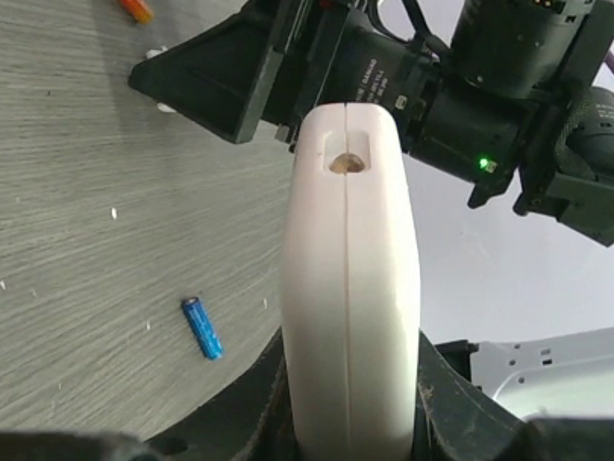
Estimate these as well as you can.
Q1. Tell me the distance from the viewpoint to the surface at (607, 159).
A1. approximately 0.296 meters

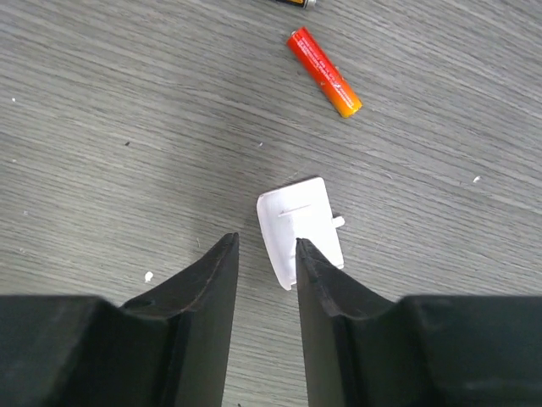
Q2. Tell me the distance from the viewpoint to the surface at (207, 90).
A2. approximately 0.146 meters

